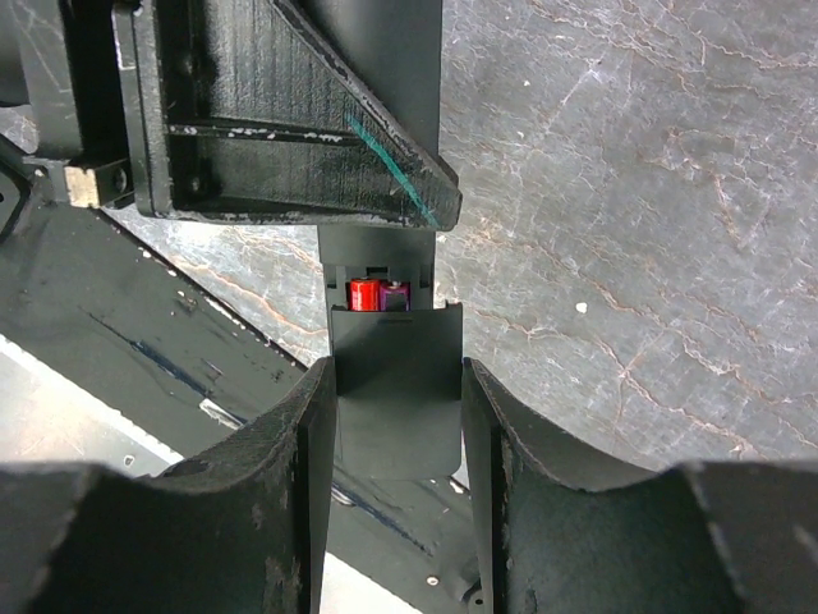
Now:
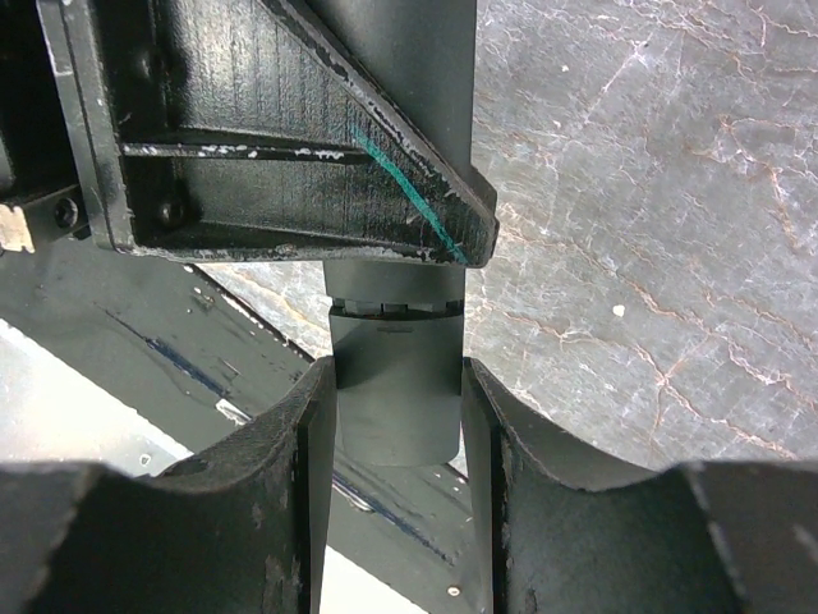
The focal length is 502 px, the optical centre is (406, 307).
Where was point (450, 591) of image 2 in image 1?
[429, 581]
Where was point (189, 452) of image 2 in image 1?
[174, 452]
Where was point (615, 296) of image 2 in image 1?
[577, 294]
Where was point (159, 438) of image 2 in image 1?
[143, 438]
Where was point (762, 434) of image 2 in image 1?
[715, 421]
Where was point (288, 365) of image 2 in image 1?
[269, 364]
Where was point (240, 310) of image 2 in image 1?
[223, 312]
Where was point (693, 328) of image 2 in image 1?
[650, 323]
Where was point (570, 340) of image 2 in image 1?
[537, 336]
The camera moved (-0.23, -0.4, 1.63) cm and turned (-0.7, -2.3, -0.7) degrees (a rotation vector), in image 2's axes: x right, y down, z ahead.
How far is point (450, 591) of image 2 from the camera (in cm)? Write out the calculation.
Same point in image 1: (429, 581)
Lens distortion: small
With the camera's turn undone = (429, 581) rotated by (0.7, 2.3, 0.7) degrees = (446, 574)
Parallax in y = 574 - 591 = -17 px
Pixels from centre = 574 - 307 = 267 px
Depth = (focal length × move down - pixels from centre × move ahead) / parallax = (502 × (-0.4) - 267 × 1.63) / (-17) = (-200.8 - 435.21) / (-17) = -636.01 / (-17) = 37.4 cm
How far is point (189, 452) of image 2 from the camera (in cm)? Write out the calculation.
Same point in image 1: (174, 452)
Lens distortion: small
With the camera's turn undone = (174, 452) rotated by (0.7, 2.3, 0.7) degrees = (197, 440)
Parallax in y = 440 - 452 = -12 px
Pixels from centre = 440 - 307 = 133 px
Depth = (focal length × move down - pixels from centre × move ahead) / parallax = (502 × (-0.4) - 133 × 1.63) / (-12) = (-200.8 - 216.79) / (-12) = -417.59 / (-12) = 34.8 cm
